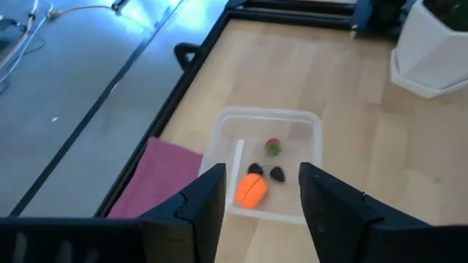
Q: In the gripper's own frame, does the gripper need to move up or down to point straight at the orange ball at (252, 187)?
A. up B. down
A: B. down
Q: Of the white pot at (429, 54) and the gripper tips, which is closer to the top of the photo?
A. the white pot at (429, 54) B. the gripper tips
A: A. the white pot at (429, 54)
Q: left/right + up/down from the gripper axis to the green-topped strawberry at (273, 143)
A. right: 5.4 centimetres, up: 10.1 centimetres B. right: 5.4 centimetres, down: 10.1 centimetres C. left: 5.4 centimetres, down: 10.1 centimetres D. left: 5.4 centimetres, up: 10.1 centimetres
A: B. right: 5.4 centimetres, down: 10.1 centimetres
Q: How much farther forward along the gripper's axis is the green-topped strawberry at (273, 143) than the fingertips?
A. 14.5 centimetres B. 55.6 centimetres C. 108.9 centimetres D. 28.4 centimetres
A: D. 28.4 centimetres
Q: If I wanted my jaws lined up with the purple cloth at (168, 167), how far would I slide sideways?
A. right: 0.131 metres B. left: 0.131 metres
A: B. left: 0.131 metres
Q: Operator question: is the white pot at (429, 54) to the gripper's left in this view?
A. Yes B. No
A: B. No
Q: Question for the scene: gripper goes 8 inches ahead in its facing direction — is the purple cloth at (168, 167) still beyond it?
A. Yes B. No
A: A. Yes
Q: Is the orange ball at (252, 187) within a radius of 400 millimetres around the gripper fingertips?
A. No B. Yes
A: B. Yes
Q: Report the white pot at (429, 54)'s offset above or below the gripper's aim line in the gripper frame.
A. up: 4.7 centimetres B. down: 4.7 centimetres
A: A. up: 4.7 centimetres
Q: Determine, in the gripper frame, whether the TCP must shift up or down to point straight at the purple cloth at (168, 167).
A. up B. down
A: B. down
